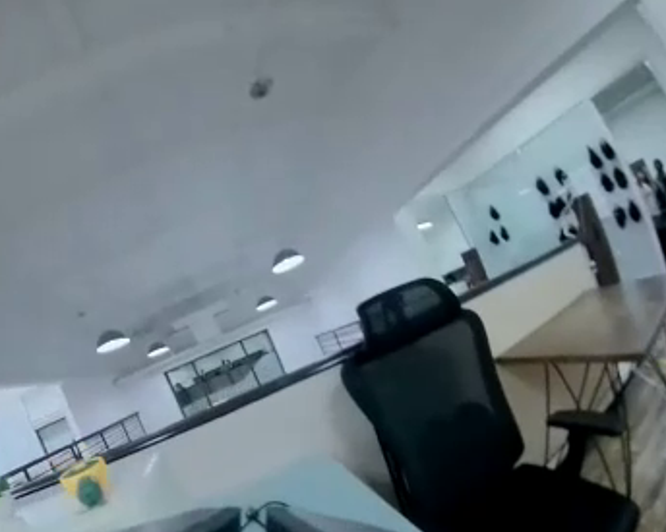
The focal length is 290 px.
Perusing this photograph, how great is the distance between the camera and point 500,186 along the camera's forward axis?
461.0 cm

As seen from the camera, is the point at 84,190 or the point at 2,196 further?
the point at 84,190

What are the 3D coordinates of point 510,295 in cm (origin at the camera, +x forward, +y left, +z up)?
(133.2, -81.5, -9.0)

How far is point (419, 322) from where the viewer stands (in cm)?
94.9

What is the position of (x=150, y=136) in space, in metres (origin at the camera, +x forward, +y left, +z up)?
(2.569, 1.665, 1.387)

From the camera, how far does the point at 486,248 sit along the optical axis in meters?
5.01

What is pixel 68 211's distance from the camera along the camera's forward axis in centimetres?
247.0

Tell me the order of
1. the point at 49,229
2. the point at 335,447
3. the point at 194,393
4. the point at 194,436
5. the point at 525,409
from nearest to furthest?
the point at 194,436, the point at 335,447, the point at 525,409, the point at 49,229, the point at 194,393

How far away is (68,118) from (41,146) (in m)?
0.34

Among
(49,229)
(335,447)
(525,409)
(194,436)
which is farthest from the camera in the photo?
(49,229)

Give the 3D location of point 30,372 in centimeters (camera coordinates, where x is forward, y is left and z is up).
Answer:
(273.0, 451.9, -127.0)

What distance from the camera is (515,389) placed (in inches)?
44.13

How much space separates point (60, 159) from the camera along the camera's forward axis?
204.3cm

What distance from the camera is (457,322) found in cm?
99.0

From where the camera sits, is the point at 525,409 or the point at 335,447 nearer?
the point at 335,447

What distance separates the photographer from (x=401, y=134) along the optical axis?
3.32 meters

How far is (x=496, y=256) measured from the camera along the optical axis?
4.89 metres

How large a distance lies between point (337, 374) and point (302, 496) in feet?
1.42

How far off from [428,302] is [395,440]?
43.9 centimetres

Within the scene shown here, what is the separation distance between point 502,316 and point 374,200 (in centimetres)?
327.6

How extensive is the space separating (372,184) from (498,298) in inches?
121.66

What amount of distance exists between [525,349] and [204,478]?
4.300 ft

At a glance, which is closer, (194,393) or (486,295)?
(486,295)
